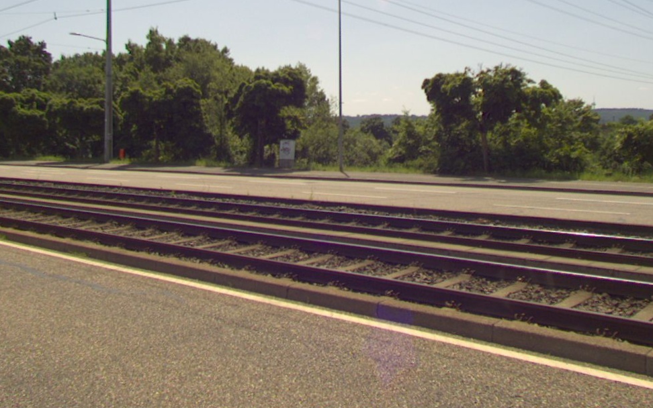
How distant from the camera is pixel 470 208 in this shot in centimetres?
1497

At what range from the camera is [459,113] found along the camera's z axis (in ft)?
91.4

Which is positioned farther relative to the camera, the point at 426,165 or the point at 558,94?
the point at 426,165

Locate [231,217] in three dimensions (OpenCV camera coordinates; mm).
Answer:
(-1782, 238, 12635)

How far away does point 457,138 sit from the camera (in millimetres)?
29695

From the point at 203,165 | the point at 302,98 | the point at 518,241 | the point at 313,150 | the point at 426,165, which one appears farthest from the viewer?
the point at 313,150

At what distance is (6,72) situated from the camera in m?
68.7

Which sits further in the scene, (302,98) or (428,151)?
(302,98)

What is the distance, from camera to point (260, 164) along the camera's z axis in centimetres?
3549

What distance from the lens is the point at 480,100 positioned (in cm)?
2759

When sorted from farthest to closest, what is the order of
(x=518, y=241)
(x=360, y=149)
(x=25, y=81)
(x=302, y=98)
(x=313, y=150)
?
(x=25, y=81) → (x=360, y=149) → (x=313, y=150) → (x=302, y=98) → (x=518, y=241)

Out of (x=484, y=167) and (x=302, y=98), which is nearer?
(x=484, y=167)

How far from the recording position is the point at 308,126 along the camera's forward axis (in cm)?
3958

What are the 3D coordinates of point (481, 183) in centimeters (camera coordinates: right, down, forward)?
(550, -74, 2398)

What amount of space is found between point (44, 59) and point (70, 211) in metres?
65.3

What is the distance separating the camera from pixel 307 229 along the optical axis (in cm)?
1141

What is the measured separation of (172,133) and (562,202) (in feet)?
92.7

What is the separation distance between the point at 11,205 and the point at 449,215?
31.8 ft

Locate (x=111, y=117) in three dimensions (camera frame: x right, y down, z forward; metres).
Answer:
(-14.69, -5.75, 45.25)

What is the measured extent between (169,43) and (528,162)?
48592 mm

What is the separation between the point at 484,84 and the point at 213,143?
20.2m

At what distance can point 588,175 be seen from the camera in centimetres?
2412

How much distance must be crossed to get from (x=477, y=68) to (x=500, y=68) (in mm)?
865
